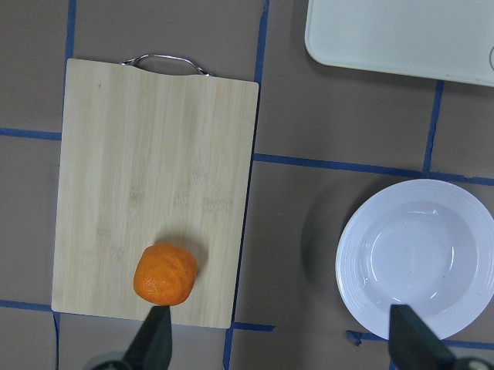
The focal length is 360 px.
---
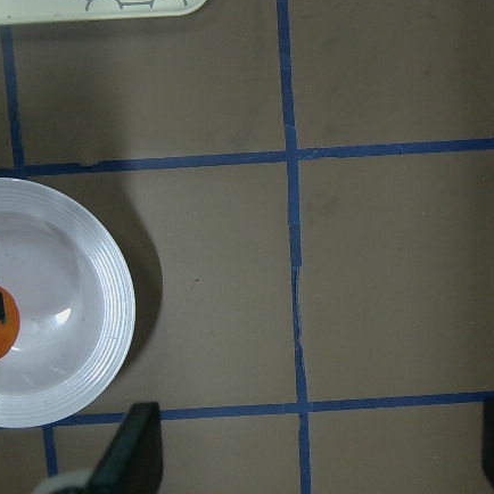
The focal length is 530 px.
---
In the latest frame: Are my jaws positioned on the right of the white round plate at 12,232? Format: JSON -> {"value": true}
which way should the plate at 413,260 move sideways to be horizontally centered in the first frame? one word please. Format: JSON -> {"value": "left"}
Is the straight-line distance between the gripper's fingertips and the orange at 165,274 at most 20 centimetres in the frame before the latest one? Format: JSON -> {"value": false}
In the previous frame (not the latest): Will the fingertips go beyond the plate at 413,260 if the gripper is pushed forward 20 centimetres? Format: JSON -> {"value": false}
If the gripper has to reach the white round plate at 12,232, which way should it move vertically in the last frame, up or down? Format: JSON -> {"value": "up"}
